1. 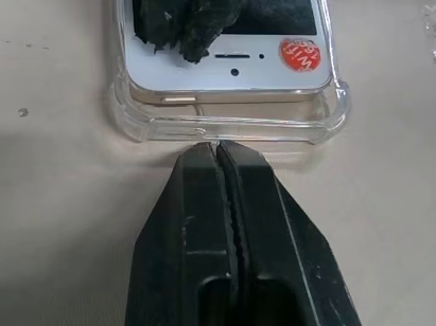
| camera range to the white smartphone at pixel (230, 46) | 105 millimetres. |
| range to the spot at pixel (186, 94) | 100 millimetres. |
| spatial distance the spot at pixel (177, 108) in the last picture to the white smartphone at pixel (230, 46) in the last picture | 21 millimetres. |
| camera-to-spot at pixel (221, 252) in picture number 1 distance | 63 millimetres. |
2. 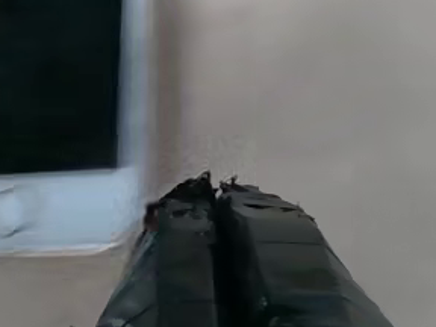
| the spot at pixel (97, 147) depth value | 127 millimetres. |
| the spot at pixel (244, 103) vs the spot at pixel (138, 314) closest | The spot at pixel (138, 314). |
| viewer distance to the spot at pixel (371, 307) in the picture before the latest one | 95 millimetres. |
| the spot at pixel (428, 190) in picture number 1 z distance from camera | 109 millimetres. |
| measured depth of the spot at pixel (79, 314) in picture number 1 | 82 millimetres. |
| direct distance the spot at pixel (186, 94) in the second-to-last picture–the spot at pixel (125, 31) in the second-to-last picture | 22 millimetres. |
